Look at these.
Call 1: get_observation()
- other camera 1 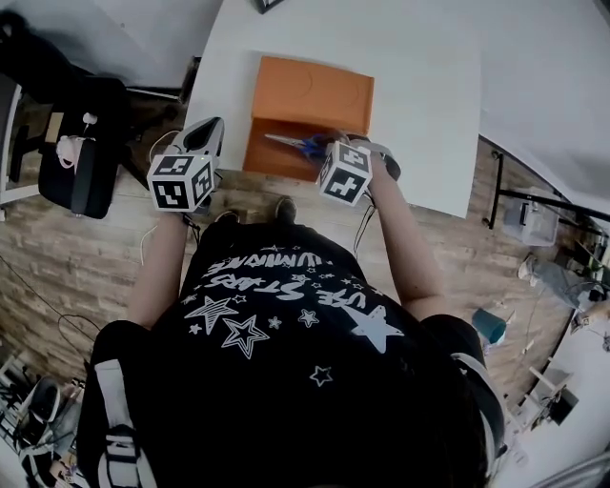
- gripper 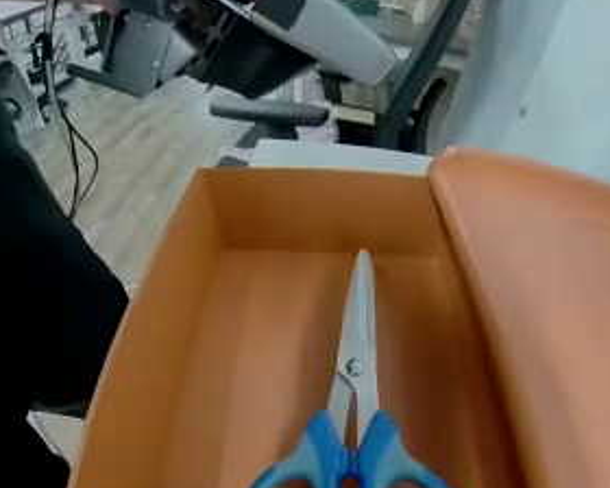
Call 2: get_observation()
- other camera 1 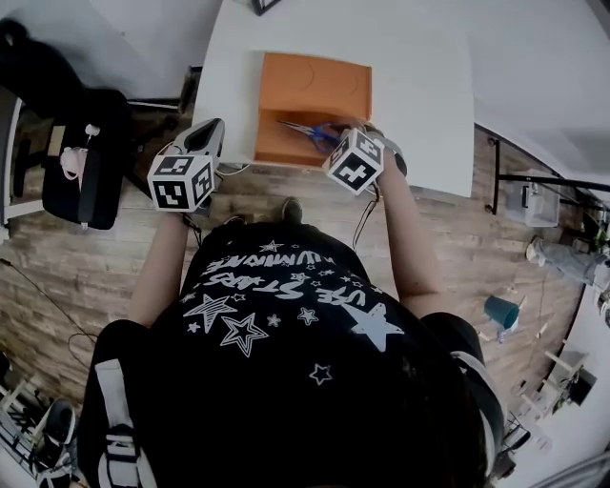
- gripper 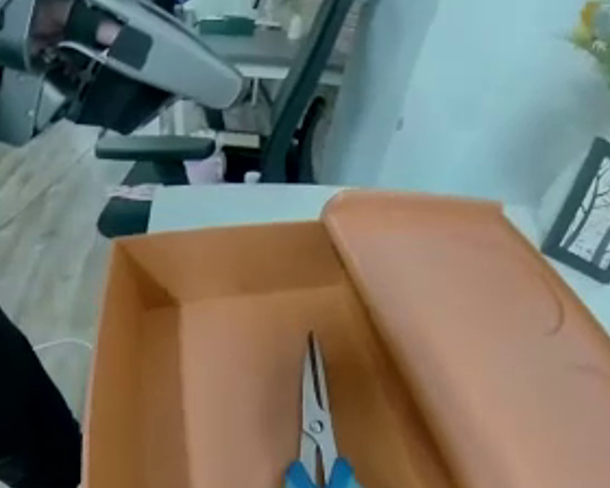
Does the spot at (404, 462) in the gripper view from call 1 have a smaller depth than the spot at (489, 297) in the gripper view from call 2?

Yes.

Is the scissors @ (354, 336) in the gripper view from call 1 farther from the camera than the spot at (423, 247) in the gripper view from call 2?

No.

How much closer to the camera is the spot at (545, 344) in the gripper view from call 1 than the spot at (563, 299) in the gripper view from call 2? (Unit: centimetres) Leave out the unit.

7.9

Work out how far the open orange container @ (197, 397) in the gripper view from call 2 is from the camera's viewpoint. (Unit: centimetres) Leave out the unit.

18.2

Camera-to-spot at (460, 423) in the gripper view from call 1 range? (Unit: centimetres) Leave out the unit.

13.7

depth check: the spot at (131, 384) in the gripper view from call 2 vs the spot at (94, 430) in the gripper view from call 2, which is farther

spot at (131, 384) in the gripper view from call 2

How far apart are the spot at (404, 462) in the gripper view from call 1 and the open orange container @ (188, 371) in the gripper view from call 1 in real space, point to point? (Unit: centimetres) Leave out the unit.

12.9

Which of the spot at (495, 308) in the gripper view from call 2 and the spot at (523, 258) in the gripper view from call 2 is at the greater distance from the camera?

spot at (523, 258) in the gripper view from call 2

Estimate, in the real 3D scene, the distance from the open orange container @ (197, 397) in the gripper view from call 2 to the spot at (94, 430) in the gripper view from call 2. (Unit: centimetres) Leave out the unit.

7.3

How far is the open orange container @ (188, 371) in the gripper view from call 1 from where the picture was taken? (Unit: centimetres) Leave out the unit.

17.0

